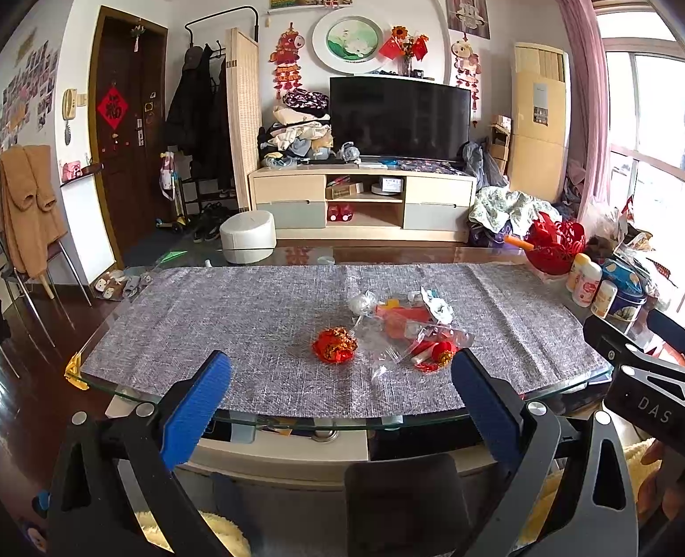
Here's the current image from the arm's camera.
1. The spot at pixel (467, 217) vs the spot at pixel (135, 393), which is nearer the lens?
The spot at pixel (135, 393)
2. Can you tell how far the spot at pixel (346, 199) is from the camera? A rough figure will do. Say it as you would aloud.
One hundred sixty-nine centimetres
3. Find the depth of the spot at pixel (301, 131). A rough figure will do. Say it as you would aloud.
One hundred sixty-six centimetres
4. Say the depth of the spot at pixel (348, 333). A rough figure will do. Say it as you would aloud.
Forty centimetres
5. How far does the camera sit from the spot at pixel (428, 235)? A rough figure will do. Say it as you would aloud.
One hundred seventy-four centimetres
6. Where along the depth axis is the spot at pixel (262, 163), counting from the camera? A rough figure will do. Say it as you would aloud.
One hundred seventy-five centimetres
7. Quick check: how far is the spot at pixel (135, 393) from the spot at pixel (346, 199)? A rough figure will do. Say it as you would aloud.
One hundred fifty-nine centimetres
